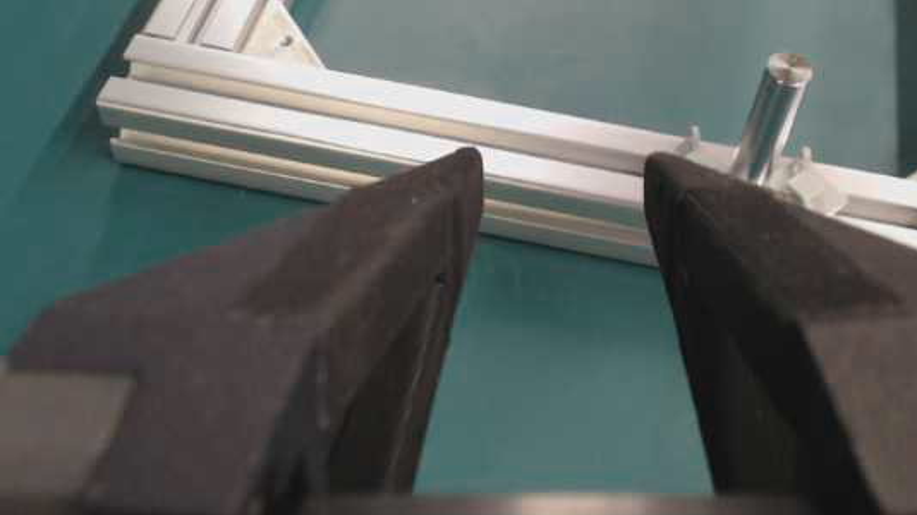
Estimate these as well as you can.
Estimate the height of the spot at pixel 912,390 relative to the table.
0.240 meters.

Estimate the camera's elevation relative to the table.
0.294 meters.

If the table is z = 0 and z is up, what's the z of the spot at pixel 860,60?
0.000 meters.

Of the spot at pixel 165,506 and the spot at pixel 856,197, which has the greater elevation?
The spot at pixel 165,506.

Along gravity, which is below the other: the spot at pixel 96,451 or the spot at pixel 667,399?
The spot at pixel 667,399.

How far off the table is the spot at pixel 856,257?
0.230 meters.

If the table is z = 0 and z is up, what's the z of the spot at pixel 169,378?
0.237 meters.

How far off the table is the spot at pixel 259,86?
0.027 meters.

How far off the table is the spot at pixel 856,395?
0.240 meters.

